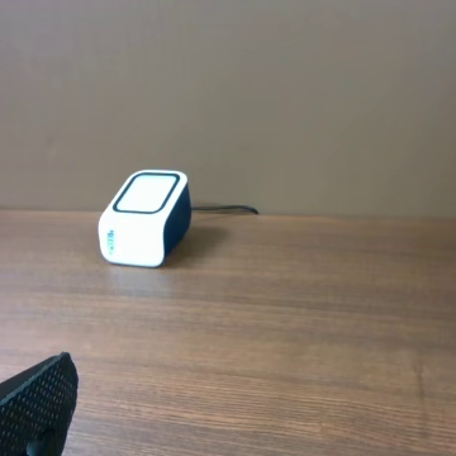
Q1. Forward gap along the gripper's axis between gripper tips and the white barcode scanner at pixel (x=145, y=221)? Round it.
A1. About 38 cm

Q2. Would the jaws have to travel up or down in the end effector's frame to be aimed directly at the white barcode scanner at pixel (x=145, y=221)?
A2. Down

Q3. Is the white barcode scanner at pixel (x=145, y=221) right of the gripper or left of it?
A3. Left

